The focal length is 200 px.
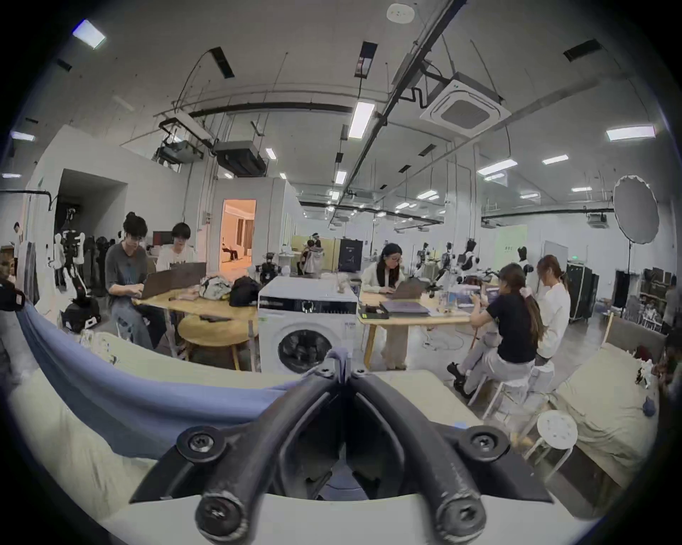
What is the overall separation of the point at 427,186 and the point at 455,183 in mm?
1572

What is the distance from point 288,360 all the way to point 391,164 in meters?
8.583

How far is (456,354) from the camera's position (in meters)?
2.043

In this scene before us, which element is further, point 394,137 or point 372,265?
point 394,137

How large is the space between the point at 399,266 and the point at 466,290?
2.258 feet

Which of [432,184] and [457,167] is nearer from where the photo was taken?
[457,167]

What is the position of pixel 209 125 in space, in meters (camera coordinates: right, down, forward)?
(-3.682, -4.121, 3.858)

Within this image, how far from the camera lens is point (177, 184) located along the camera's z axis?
406.5cm

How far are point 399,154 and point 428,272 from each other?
15.521 feet

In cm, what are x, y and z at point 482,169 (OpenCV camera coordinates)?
(339.7, -248.7, 366.5)

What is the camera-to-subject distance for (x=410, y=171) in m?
7.642

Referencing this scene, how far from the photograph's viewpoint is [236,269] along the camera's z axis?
558.2cm

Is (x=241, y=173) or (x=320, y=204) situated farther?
(x=320, y=204)

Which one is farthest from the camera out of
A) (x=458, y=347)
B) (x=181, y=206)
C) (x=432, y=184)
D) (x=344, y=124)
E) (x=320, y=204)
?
(x=320, y=204)

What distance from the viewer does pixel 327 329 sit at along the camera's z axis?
45.51 inches

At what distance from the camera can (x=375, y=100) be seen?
2944 millimetres

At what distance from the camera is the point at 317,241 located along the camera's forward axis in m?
5.837

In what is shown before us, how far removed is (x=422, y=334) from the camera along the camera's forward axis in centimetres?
269.9

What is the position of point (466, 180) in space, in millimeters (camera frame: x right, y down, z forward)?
(3999, -2939, 5219)

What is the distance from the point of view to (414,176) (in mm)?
7208

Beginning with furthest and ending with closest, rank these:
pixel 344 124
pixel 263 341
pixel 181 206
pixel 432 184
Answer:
pixel 432 184 > pixel 344 124 > pixel 181 206 > pixel 263 341

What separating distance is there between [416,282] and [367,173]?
306.44 inches

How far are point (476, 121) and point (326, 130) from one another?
16.097 feet
